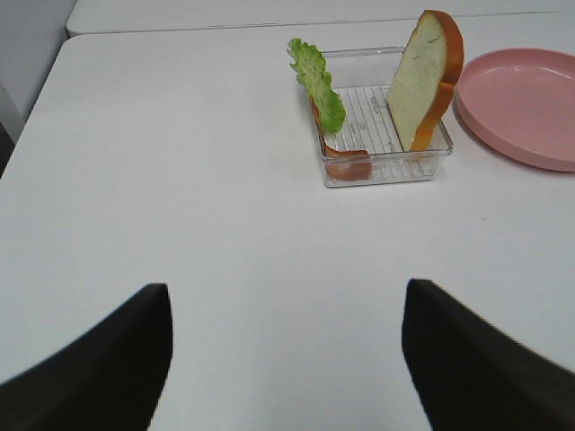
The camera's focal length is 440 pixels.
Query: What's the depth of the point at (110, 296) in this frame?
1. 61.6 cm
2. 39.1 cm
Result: 2
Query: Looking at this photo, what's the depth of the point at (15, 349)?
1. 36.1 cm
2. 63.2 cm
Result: 1
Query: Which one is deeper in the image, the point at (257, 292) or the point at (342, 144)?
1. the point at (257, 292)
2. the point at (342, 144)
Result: 2
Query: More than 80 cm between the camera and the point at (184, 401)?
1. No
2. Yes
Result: 1
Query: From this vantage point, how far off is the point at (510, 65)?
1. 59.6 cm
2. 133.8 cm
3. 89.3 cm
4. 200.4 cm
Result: 1
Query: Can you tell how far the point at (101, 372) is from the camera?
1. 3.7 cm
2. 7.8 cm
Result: 2
